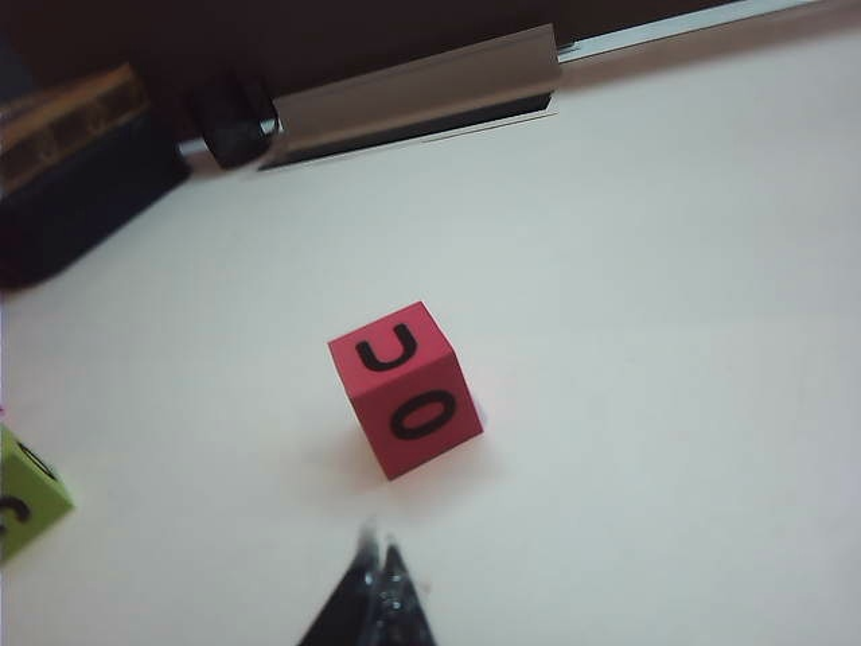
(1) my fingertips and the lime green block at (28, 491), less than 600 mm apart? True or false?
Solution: True
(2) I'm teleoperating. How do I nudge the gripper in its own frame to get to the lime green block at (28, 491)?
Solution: Left by 217 mm, down by 172 mm, forward by 169 mm
